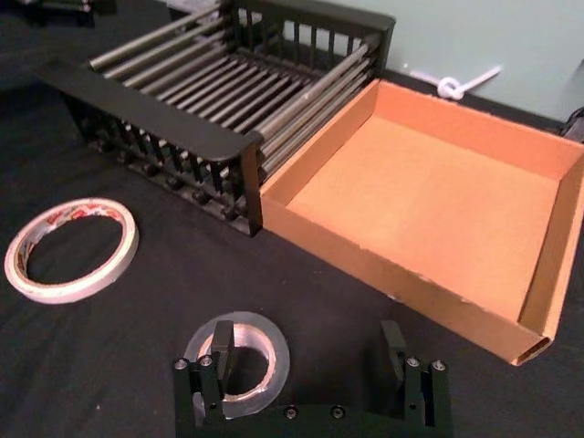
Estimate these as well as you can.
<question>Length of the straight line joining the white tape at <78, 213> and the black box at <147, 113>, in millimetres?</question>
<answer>115mm</answer>
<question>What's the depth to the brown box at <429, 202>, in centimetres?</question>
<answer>30.9cm</answer>
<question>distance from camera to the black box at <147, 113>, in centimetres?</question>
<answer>24.8cm</answer>
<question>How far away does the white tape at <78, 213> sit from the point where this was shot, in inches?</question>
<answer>11.7in</answer>
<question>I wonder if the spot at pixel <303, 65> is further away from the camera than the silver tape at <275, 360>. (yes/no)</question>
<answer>yes</answer>
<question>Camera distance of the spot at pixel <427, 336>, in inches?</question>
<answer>9.1in</answer>
